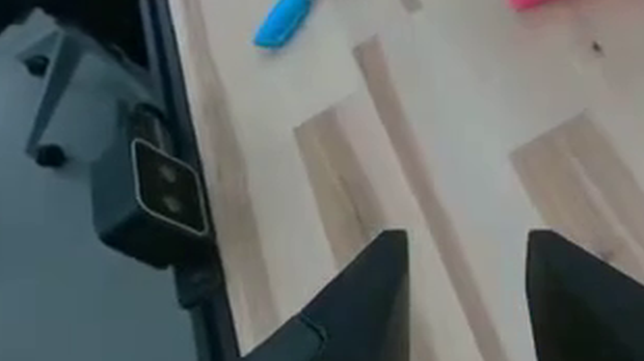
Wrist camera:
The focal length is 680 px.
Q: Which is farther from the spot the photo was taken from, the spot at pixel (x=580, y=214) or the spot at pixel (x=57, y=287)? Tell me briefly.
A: The spot at pixel (x=57, y=287) is deeper.
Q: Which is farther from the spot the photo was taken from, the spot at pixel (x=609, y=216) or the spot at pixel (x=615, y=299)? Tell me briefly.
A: The spot at pixel (x=609, y=216) is deeper.
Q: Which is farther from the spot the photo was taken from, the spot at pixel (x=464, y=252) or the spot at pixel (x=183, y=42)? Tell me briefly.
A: The spot at pixel (x=183, y=42) is deeper.
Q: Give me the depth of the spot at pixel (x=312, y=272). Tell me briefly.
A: Estimated at 30.3 centimetres.
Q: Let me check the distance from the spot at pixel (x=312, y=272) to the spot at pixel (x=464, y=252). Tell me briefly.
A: About 7.0 centimetres.
